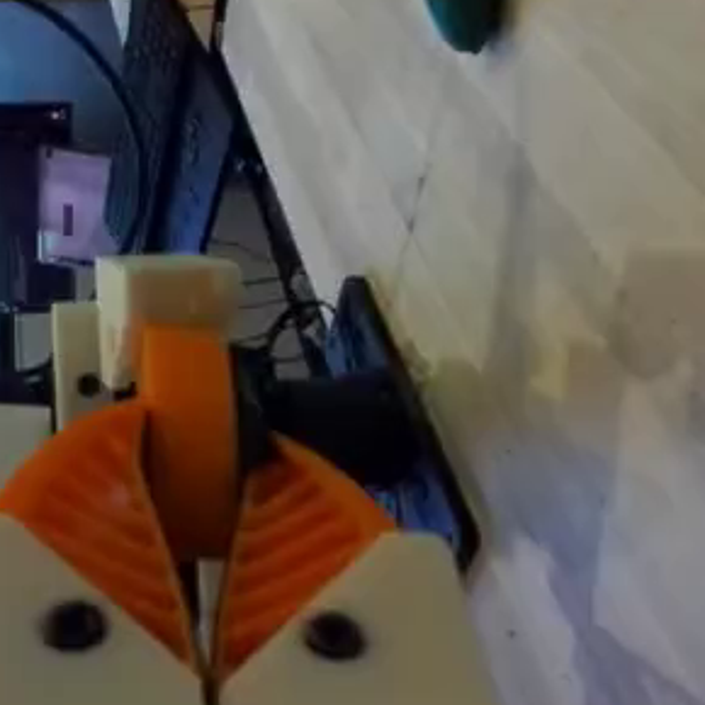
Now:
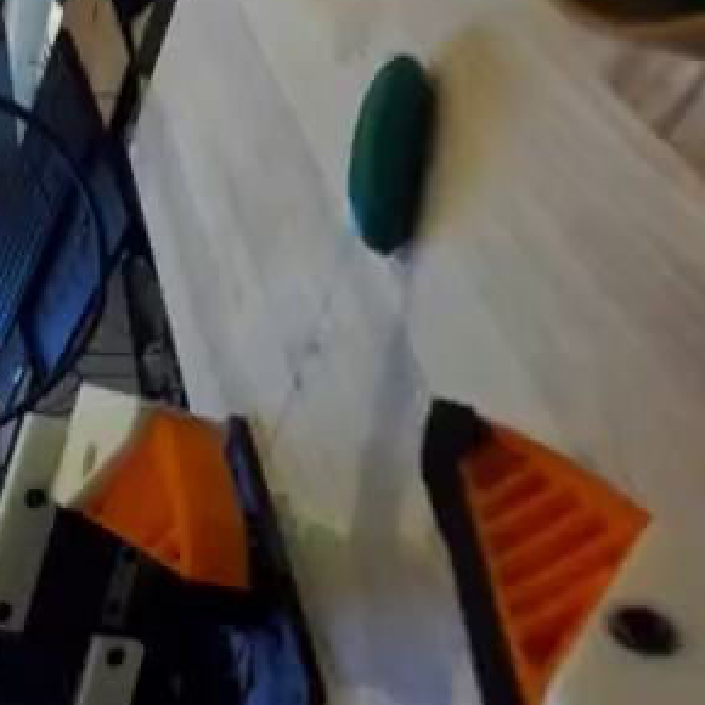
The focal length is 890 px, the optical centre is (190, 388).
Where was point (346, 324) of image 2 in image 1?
[448, 145]
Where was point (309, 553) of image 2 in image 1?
[444, 394]
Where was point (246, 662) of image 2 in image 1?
[394, 512]
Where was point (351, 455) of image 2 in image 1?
[472, 283]
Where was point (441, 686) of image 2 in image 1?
[594, 498]
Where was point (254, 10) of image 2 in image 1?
out of view
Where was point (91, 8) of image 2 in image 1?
out of view
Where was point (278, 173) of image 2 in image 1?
[361, 12]
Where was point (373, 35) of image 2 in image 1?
out of view
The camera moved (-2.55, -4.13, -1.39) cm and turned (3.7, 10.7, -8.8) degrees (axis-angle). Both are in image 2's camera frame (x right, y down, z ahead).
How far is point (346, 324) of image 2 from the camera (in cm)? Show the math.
Same point in image 1: (448, 145)
Lens distortion: small
With the camera's turn undone = (448, 145) rotated by (-3.7, -10.7, 8.8) degrees = (301, 241)
Disparity in y = 241 - 324 = -83 px
Pixels from centre = 241 - 388 = -147 px
Depth = (focal length * move down - pixels from centre * move ahead) / disparity = (890 * (-4.13) - (-147) * (-1.39)) / (-83) = (-3675.7 - 204.33) / (-83) = -3880.03 / (-83) = 46.7 cm
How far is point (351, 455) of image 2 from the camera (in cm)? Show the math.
Same point in image 1: (472, 283)
Lens distortion: small
With the camera's turn undone = (472, 283) rotated by (-3.7, -10.7, 8.8) degrees = (305, 374)
Disparity in y = 374 - 455 = -81 px
Pixels from centre = 374 - 388 = -14 px
Depth = (focal length * move down - pixels from centre * move ahead) / disparity = (890 * (-4.13) - (-14) * (-1.39)) / (-81) = (-3675.7 - 19.46) / (-81) = -3695.16 / (-81) = 45.6 cm
